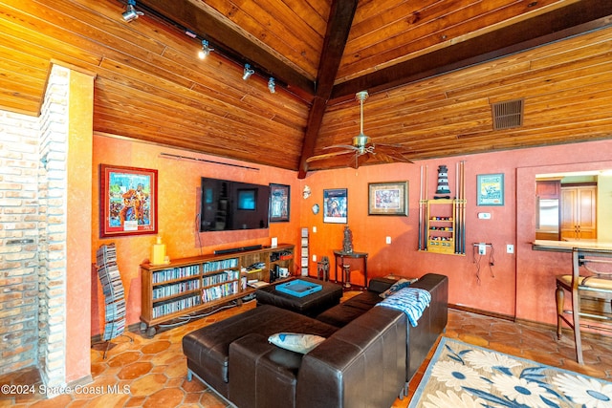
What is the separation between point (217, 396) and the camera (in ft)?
7.36

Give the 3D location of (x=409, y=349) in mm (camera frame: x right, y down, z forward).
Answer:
(887, 1242, 2184)

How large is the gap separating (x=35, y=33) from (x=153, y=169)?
1.79m

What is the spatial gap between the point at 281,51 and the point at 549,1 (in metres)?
2.57

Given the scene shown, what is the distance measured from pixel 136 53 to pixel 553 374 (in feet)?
17.0

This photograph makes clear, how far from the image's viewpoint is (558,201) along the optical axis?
17.3 feet

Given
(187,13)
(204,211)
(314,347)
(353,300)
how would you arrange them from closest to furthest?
(314,347) < (187,13) < (353,300) < (204,211)

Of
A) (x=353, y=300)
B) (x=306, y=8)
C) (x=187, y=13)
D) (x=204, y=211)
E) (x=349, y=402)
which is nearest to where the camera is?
(x=349, y=402)

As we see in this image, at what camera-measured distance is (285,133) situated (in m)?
4.59

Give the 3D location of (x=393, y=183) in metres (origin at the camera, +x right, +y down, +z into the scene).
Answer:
(1.65, -0.38, 4.83)

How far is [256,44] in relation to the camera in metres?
2.87

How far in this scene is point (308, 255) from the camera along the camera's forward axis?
5.94m

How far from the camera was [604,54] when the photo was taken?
2504 millimetres

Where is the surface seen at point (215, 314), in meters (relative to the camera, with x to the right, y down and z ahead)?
(-1.39, 1.71, 3.94)

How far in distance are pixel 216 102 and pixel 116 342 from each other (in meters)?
3.22

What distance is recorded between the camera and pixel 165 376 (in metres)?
2.47

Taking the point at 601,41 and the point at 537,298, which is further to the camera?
the point at 537,298

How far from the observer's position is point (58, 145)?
2.20 meters

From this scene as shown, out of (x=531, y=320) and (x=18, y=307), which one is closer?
(x=18, y=307)

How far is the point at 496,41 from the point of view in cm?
254

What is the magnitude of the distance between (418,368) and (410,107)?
3253 millimetres

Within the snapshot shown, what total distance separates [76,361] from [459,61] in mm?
4732

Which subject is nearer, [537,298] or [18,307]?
[18,307]
